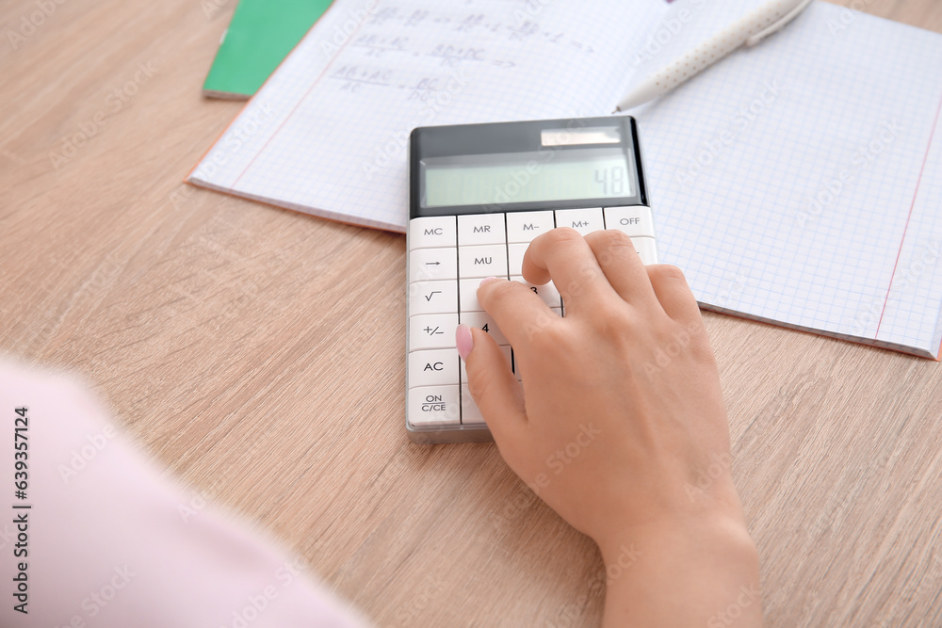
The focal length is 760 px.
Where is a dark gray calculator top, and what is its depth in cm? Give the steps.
Location: (526, 167)
Edge pixels: (411, 172), (639, 161)
Apparent span = √((639 - 411)² + (172 - 161)²) = 228 px
Physical span ≈ 10.1 cm
Distance from the camera = focal length × physical span / apparent span = 760 × 10.1 / 228 = 33.7 cm
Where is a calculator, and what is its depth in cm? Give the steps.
Location: (496, 232)
Edge pixels: (406, 429), (578, 119)
Apparent span = √((578 - 406)² + (429 - 119)²) = 355 px
Physical span ≈ 15.2 cm
Distance from the camera = focal length × physical span / apparent span = 760 × 15.2 / 355 = 32.5 cm
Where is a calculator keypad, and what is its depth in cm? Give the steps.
Location: (460, 281)
Edge pixels: (407, 418), (635, 205)
Apparent span = √((635 - 407)² + (418 - 205)²) = 312 px
Physical span ≈ 12.8 cm
Distance from the camera = focal length × physical span / apparent span = 760 × 12.8 / 312 = 31.2 cm
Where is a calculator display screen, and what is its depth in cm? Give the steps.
Location: (527, 177)
Edge pixels: (424, 183), (631, 171)
Apparent span = √((631 - 424)² + (183 - 171)²) = 207 px
Physical span ≈ 9.1 cm
Distance from the camera = focal length × physical span / apparent span = 760 × 9.1 / 207 = 33.4 cm
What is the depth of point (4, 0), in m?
0.430
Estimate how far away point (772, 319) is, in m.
0.311
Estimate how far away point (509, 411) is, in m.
0.271
